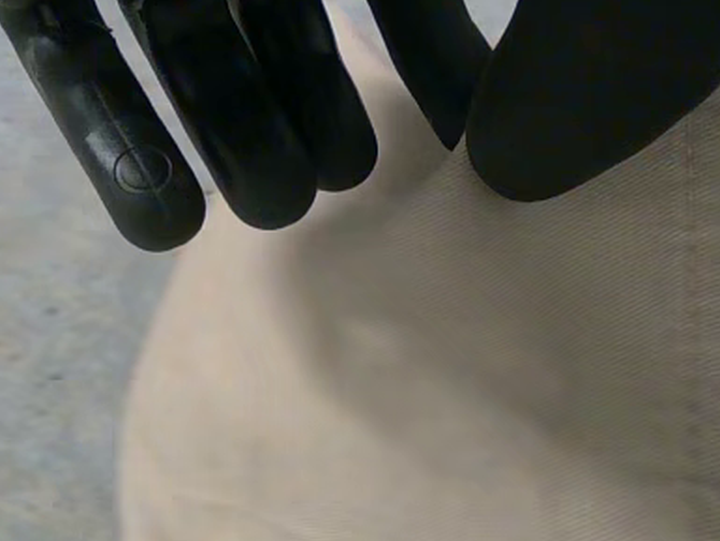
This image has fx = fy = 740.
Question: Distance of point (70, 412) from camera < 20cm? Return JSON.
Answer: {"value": false}

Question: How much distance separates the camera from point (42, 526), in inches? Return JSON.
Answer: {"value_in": 15}

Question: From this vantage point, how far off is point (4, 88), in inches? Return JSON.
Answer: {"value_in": 16}

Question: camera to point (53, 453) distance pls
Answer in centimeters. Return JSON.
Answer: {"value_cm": 39}

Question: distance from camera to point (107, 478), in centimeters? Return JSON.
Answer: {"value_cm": 39}

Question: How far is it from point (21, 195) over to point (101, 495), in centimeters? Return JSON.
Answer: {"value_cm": 17}

